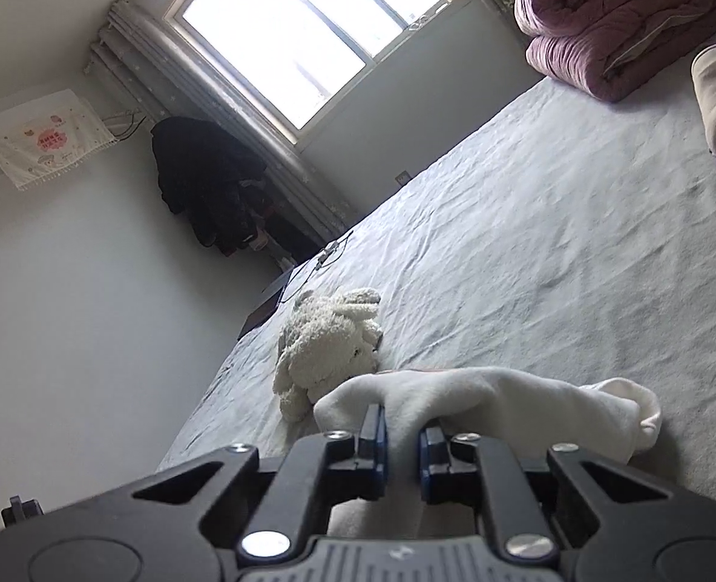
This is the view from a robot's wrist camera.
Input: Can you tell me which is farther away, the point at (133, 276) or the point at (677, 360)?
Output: Of the two, the point at (133, 276) and the point at (677, 360), the farther is the point at (133, 276).
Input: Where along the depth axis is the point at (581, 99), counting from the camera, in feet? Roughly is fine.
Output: From where the picture was taken, the point at (581, 99) is about 3 ft away.
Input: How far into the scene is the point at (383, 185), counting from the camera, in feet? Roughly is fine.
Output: The point at (383, 185) sits 9 ft from the camera.
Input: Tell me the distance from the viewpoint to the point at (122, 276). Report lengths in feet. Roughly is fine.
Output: In camera coordinates, the point at (122, 276) has a depth of 7 ft.
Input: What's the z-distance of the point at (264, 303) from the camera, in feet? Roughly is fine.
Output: Measured from the camera, the point at (264, 303) is 6 ft away.
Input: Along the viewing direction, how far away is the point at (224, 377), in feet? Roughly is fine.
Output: The estimated depth of the point at (224, 377) from the camera is 5 ft.
